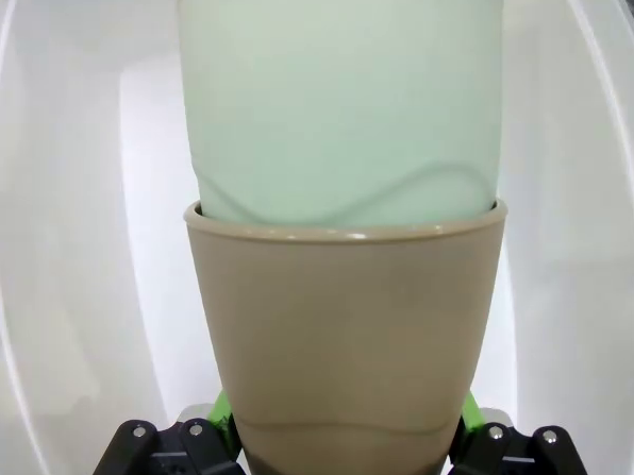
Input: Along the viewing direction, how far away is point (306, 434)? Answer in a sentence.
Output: The distance between the lens and point (306, 434) is 8.0 centimeters.
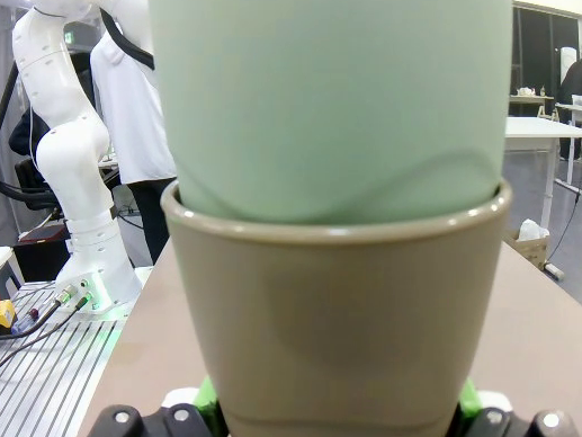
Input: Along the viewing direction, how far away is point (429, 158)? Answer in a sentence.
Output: The distance between the lens and point (429, 158) is 6.5 centimeters.
